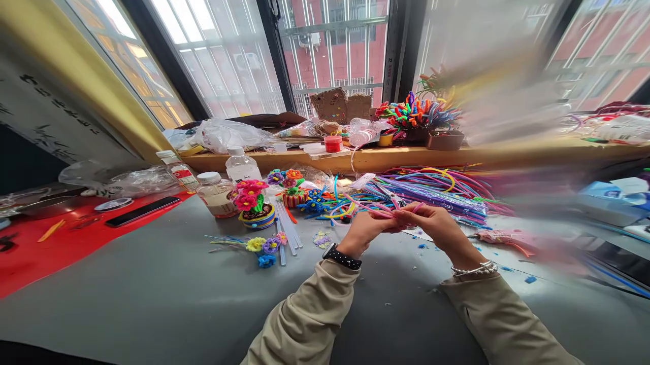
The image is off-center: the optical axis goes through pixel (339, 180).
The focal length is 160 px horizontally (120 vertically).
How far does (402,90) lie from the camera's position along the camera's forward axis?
928mm

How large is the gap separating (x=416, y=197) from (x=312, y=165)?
1.277ft

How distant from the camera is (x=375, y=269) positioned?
0.280m

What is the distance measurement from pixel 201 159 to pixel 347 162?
2.034 ft

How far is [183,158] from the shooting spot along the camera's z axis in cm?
69.1

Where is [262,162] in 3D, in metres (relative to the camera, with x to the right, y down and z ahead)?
(-0.297, -0.093, 0.624)

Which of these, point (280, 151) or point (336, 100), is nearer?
point (280, 151)

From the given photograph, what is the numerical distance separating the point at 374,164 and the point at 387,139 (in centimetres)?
13.8

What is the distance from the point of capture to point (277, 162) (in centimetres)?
61.3

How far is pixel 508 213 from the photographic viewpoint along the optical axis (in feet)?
1.303

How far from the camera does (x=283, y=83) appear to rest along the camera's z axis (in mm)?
971

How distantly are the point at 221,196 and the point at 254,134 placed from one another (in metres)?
0.440

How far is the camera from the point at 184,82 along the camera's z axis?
1035mm

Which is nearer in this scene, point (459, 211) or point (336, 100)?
point (459, 211)

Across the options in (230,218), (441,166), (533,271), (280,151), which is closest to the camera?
(533,271)

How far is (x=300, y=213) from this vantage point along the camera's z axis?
0.430 m

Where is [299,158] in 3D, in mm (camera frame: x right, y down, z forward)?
(-151, -107, 612)

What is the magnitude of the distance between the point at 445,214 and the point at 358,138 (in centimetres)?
41.1

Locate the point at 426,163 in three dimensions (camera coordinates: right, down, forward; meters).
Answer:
(0.299, -0.074, 0.552)

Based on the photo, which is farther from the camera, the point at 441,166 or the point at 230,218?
the point at 441,166

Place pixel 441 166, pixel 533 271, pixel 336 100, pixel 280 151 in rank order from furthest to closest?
pixel 336 100 > pixel 280 151 > pixel 441 166 > pixel 533 271

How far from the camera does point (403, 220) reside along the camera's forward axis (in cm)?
26.6

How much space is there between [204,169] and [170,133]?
458 millimetres
